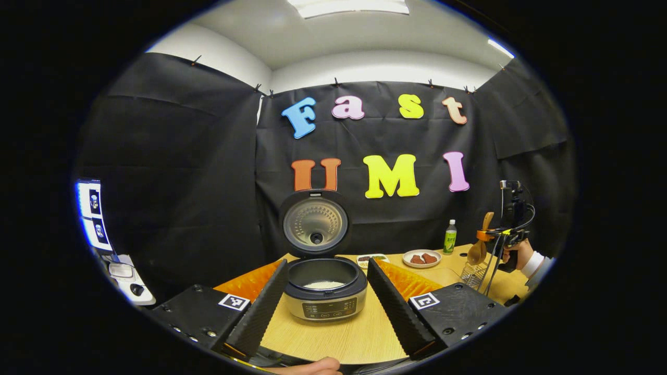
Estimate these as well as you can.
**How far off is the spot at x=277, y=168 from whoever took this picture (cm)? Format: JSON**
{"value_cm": 105.3}

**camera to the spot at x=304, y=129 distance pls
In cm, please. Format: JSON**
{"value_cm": 106.7}

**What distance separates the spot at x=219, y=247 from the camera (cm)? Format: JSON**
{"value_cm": 73.4}

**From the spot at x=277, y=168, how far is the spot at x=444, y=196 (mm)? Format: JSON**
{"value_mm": 1109}

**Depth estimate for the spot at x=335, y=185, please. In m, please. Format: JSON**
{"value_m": 1.026}

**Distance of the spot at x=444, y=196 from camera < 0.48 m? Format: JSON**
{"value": false}

